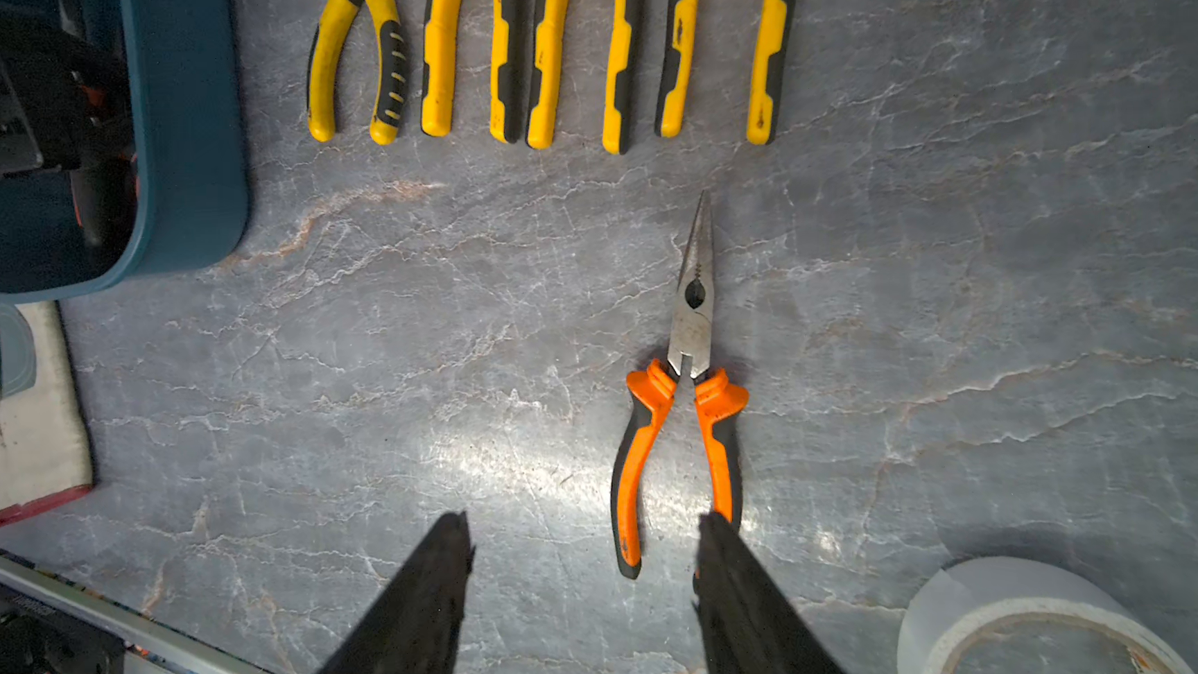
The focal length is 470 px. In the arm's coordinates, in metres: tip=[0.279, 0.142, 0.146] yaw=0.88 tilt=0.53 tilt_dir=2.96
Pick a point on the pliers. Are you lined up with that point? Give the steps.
Pliers: pixel (718, 395)
Spot straight below the gripper: (649, 401)
Offset right in the picture ≈ 0.029 m
Offset up in the picture ≈ 0.004 m
Picture right, in the arm's axes = (cos(yaw), sin(yaw)) = (cos(0.88), sin(0.88)) = (0.637, 0.771)
Picture up, in the arm's axes = (-sin(yaw), cos(yaw)) = (-0.771, 0.637)
Move = offset right × picture right + offset up × picture up = 0.029 × (0.637, 0.771) + 0.004 × (-0.771, 0.637) = (0.015, 0.025) m
Target = tip + move = (0.279, 0.142) + (0.015, 0.025) = (0.294, 0.167) m
Length of the move = √(0.015² + 0.025²) = 0.029 m
Lined up (within 0.02 m)? 0.029 ≥ 0.02, so no
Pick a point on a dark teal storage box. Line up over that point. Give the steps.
Dark teal storage box: pixel (205, 230)
Spot straight below the gripper: (649, 401)
Offset right in the picture ≈ -0.252 m
Offset up in the picture ≈ 0.074 m
Picture right, in the arm's axes = (cos(yaw), sin(yaw)) = (cos(0.88), sin(0.88)) = (0.637, 0.771)
Picture up, in the arm's axes = (-sin(yaw), cos(yaw)) = (-0.771, 0.637)
Move = offset right × picture right + offset up × picture up = -0.252 × (0.637, 0.771) + 0.074 × (-0.771, 0.637) = (-0.218, -0.147) m
Target = tip + move = (0.279, 0.142) + (-0.218, -0.147) = (0.061, -0.005) m
Length of the move = √((-0.218)² + (-0.147)²) = 0.263 m
Lined up before the move (within 0.02 m)? 0.263 ≥ 0.02, so no
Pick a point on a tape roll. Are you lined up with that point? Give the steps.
Tape roll: pixel (991, 594)
Spot straight below the gripper: (649, 401)
Offset right in the picture ≈ 0.127 m
Offset up in the picture ≈ -0.059 m
Picture right, in the arm's axes = (cos(yaw), sin(yaw)) = (cos(0.88), sin(0.88)) = (0.637, 0.771)
Picture up, in the arm's axes = (-sin(yaw), cos(yaw)) = (-0.771, 0.637)
Move = offset right × picture right + offset up × picture up = 0.127 × (0.637, 0.771) + (-0.059) × (-0.771, 0.637) = (0.126, 0.060) m
Target = tip + move = (0.279, 0.142) + (0.126, 0.060) = (0.405, 0.202) m
Length of the move = √(0.126² + 0.060²) = 0.140 m
Lined up (within 0.02 m)? 0.140 ≥ 0.02, so no
